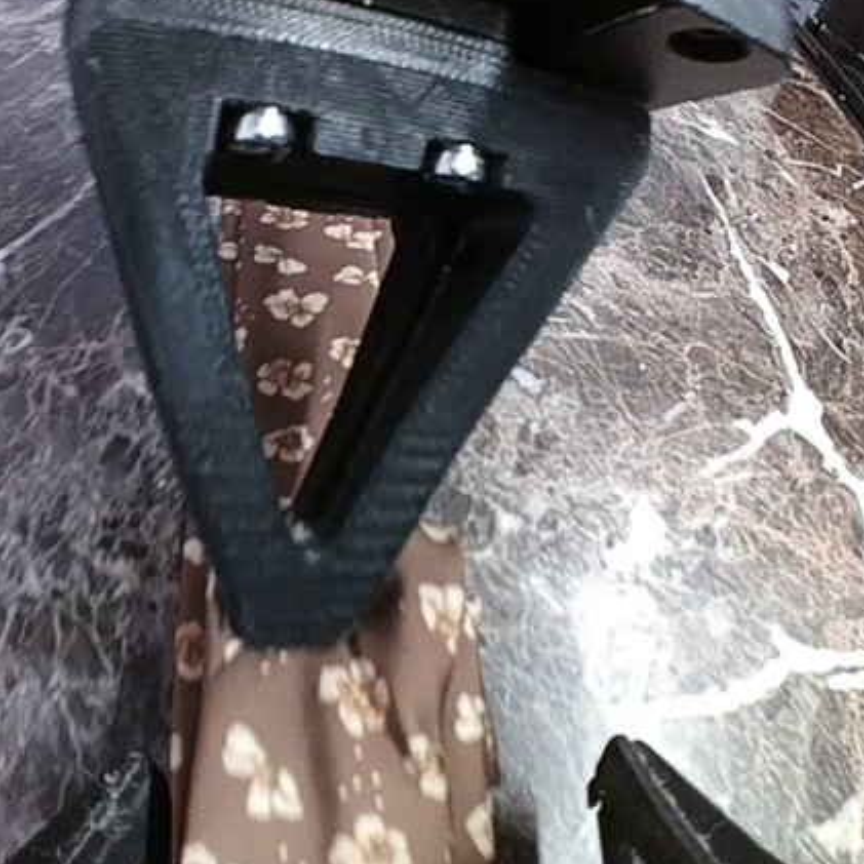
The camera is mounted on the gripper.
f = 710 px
Sideways move to line up with the fabric @ (x=347, y=743), please. In centimeters, please. Positive means right. -0.5
